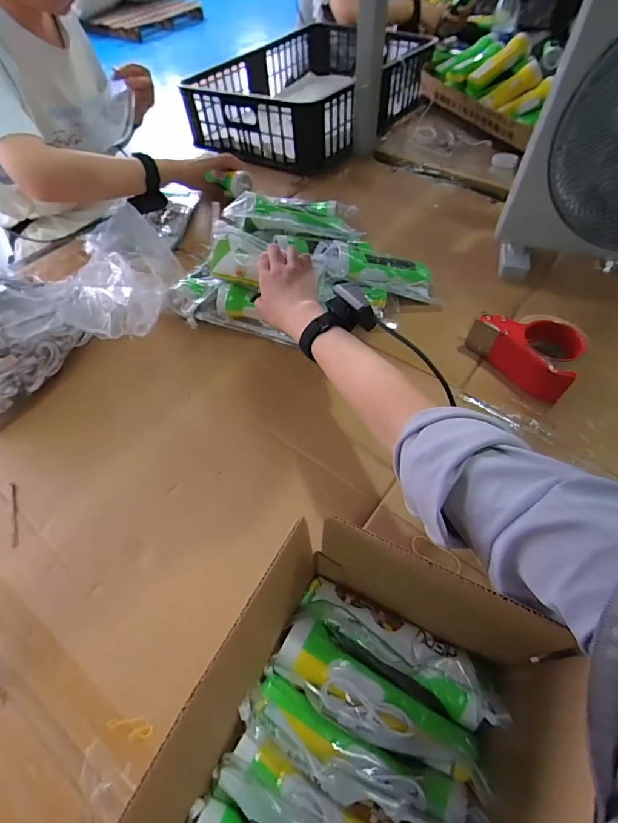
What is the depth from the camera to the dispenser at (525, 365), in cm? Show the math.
Opposite edges: (476, 318), (575, 380)
Real size across the line of sight: about 16.3 cm
Apparent size = sqrt((575 - 476)^2 + (380 - 318)^2) = 117 px
Focal length: about 430 px
Depth = focal length * real size / apparent size = 430 * 16.3 / 117 = 59.9 cm
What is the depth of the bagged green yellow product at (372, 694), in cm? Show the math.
Opposite edges: (285, 640), (473, 779)
Real size across the line of sight: about 18.6 cm
Apparent size = sqrt((473 - 285)^2 + (779 - 640)^2) = 234 px
Depth = focal length * real size / apparent size = 430 * 18.6 / 234 = 34.2 cm
